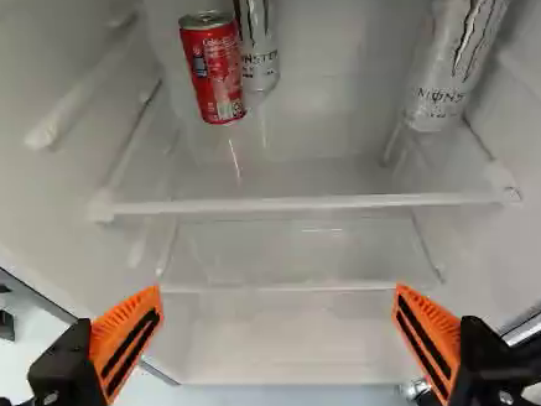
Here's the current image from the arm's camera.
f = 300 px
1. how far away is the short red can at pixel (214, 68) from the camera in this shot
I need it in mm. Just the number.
313
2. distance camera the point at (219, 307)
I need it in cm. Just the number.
57
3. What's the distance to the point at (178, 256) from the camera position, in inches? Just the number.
18
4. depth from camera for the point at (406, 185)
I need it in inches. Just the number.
19
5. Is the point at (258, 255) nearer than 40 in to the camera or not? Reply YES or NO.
YES.
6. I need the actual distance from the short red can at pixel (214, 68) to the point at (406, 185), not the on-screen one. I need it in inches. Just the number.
13
